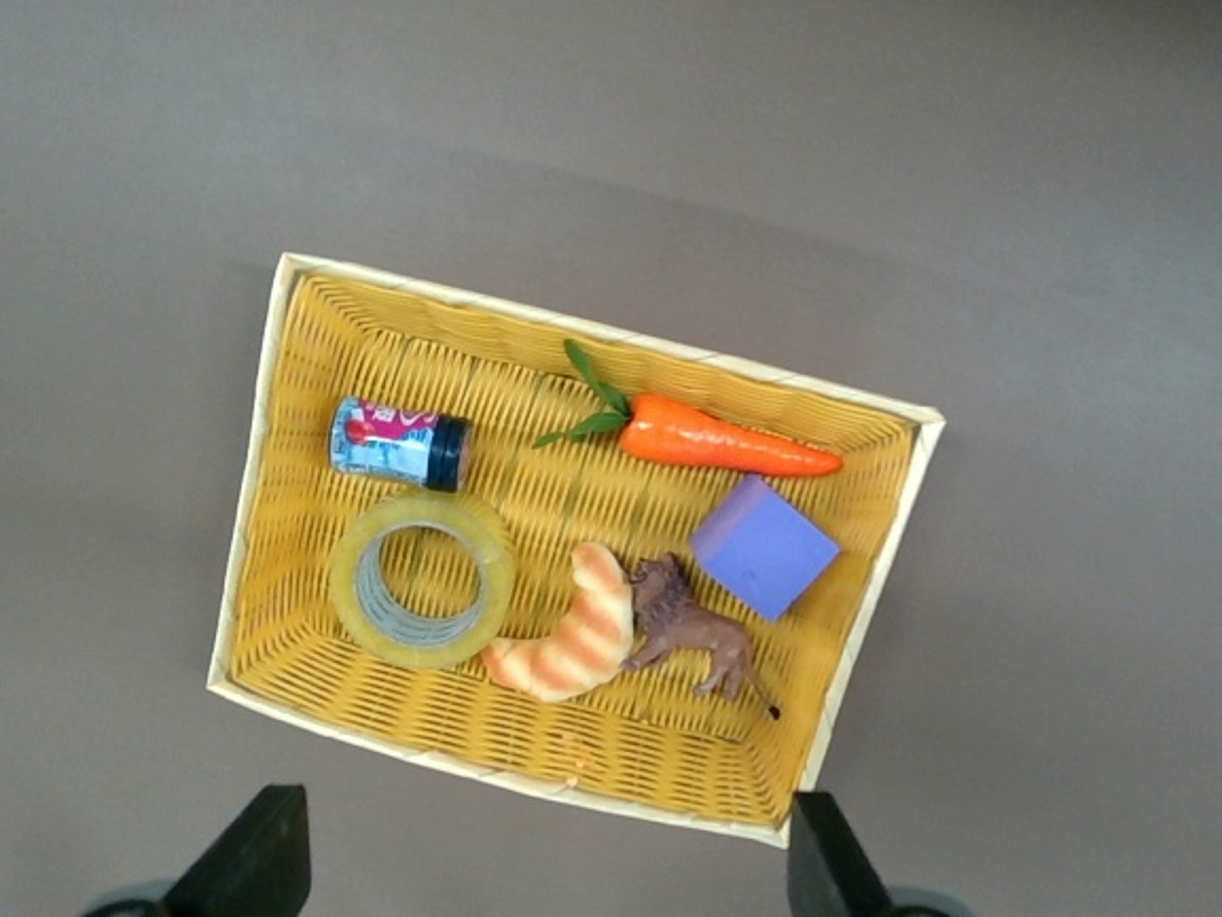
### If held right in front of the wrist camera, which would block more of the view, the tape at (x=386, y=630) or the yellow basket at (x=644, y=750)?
The yellow basket

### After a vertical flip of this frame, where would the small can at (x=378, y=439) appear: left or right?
Left

